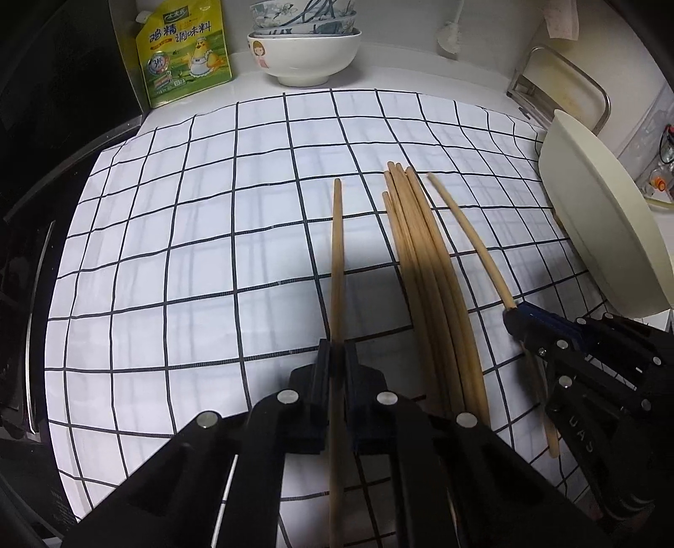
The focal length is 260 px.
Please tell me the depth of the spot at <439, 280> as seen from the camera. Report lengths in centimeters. It's roughly 14.7cm from the lens.
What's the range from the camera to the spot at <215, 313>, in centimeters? Maybe 13.2cm.
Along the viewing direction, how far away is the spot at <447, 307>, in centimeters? Close to 14.0cm.
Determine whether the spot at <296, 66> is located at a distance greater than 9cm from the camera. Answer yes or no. Yes
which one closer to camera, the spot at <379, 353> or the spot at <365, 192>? Looks like the spot at <379, 353>.
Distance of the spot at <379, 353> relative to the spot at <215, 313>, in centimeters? Around 9.2cm, point to point.
